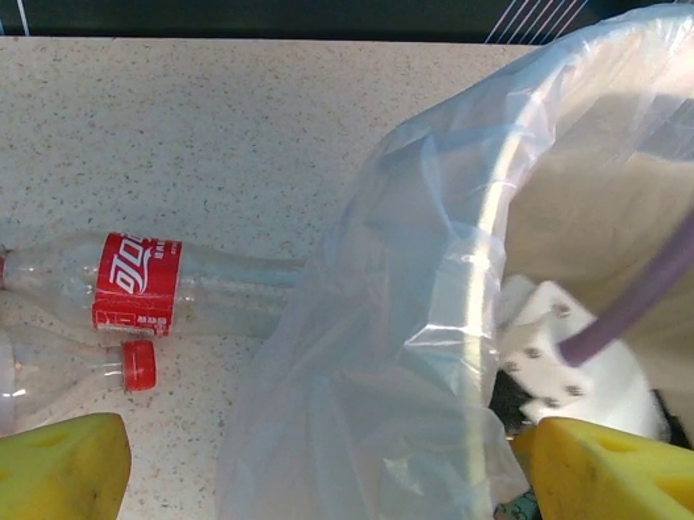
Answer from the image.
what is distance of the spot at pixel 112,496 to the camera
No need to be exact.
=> 9 centimeters
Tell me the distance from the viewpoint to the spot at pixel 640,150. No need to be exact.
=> 20 centimeters
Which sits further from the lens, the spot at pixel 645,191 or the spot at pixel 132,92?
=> the spot at pixel 132,92
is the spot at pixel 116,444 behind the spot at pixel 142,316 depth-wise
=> nope
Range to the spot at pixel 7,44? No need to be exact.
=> 40 centimeters
